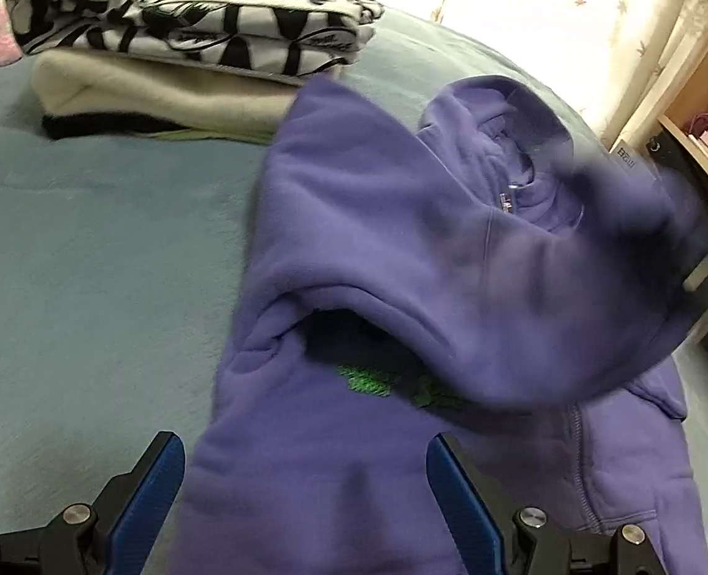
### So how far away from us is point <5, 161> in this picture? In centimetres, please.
Point <5, 161> sits about 18.6 cm away.

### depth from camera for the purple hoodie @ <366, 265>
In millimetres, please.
Approximately 163 mm.

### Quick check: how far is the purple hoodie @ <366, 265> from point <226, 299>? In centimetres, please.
Straight line: 7.3 cm.

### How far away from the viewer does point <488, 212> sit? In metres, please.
Its depth is about 0.194 m.

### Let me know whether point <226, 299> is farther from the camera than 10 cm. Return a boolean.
true

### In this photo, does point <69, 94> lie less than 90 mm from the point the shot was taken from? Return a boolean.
false

